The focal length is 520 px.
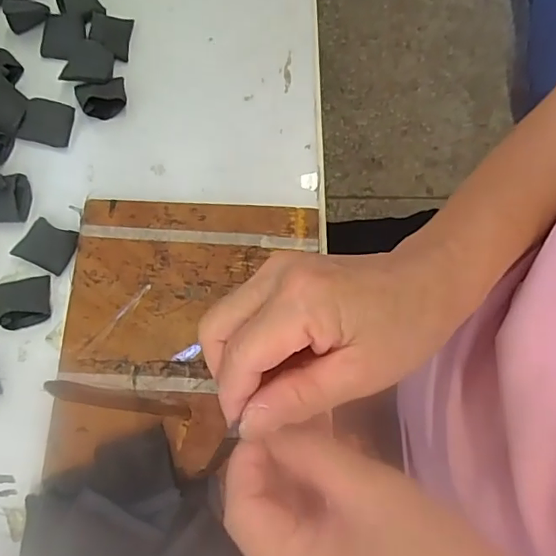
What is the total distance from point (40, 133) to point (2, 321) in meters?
0.16

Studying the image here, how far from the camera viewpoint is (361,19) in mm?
1361

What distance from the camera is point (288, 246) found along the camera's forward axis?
382mm

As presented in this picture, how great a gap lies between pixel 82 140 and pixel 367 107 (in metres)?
1.03

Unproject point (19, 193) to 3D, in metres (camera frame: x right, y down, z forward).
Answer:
(-0.197, -0.065, 0.378)

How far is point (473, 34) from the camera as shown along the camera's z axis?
1.38 meters

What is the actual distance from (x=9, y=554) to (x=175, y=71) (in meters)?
0.38

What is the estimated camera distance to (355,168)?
4.150 ft

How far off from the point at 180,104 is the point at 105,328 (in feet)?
0.66

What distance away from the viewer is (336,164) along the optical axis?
1.26m

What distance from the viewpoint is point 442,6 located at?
1382mm

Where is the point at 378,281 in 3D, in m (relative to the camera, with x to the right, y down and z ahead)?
(0.040, 0.001, 0.211)

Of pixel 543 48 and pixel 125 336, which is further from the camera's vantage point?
pixel 543 48

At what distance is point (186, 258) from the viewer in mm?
374

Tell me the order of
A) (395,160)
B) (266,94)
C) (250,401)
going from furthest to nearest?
(395,160), (266,94), (250,401)

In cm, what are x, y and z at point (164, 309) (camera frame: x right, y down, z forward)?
(-8.1, 2.2, 36.1)

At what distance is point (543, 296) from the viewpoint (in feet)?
0.85

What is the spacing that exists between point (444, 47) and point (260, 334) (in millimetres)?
1392

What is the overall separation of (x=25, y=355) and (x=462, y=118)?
1.24 m

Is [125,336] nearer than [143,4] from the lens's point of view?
Yes

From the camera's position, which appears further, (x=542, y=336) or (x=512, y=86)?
(x=512, y=86)

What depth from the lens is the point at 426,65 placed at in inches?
53.40

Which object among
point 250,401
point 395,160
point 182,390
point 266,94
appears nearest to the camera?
point 250,401
